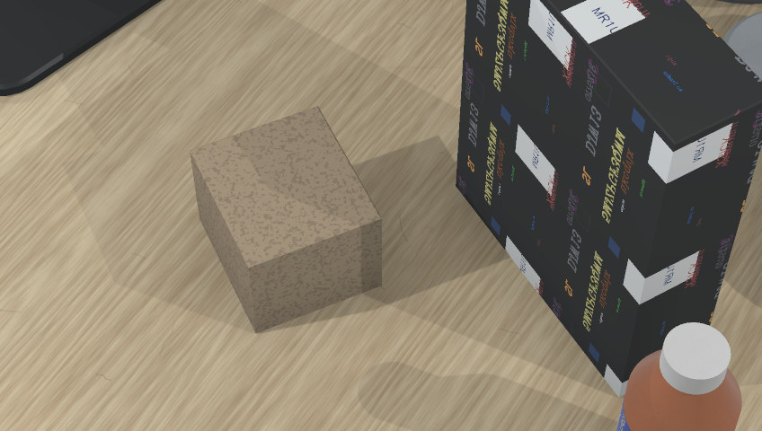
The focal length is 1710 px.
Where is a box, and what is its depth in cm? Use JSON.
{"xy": [287, 218], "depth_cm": 88.6}
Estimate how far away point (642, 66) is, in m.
0.750
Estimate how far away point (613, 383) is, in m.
0.894
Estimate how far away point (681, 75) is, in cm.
74.7
